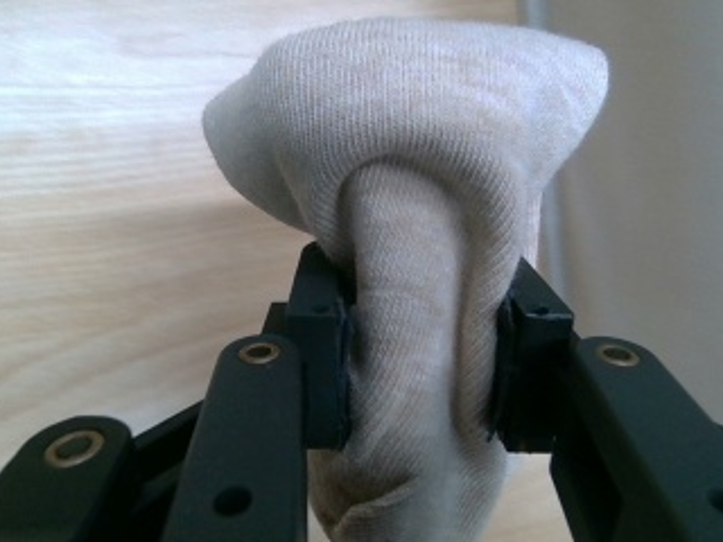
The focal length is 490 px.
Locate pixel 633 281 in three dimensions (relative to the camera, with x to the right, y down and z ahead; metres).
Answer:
(0.112, 0.004, 0.202)

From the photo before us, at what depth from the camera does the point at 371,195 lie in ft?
0.250

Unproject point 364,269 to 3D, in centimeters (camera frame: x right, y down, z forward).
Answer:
(0.1, 0.0, 8.0)

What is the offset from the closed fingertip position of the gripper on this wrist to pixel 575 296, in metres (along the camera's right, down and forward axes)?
(0.084, 0.009, 0.103)

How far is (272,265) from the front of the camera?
186 millimetres

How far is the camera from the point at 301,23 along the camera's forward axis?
0.178 meters

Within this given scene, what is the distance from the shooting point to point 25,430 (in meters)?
0.168

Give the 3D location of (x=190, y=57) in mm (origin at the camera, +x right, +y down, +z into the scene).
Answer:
(-59, -74, 169)

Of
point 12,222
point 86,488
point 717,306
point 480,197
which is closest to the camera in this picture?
point 86,488

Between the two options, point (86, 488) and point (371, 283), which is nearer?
point (86, 488)

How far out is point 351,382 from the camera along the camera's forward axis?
0.084m

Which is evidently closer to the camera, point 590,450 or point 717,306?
point 590,450

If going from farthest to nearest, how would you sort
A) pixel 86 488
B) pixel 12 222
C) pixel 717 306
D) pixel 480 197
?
pixel 717 306, pixel 12 222, pixel 480 197, pixel 86 488

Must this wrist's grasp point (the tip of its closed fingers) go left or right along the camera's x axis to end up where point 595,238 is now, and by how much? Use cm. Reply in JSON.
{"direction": "right", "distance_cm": 8.7}

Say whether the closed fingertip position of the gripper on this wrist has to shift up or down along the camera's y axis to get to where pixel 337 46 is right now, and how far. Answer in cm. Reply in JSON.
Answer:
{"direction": "up", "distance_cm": 3.5}

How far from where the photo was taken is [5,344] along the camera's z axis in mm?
163

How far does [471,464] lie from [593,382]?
30mm

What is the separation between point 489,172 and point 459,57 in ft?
0.058

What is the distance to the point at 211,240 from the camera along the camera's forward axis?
17.8 cm

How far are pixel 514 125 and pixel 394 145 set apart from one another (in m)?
0.019

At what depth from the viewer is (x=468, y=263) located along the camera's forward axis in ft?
0.264

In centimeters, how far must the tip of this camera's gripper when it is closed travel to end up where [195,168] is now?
10.0

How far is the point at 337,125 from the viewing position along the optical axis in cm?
7.1

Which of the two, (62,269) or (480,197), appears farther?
(62,269)

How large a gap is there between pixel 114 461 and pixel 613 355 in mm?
72

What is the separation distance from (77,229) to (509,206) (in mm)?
149

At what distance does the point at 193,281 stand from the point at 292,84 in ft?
0.402
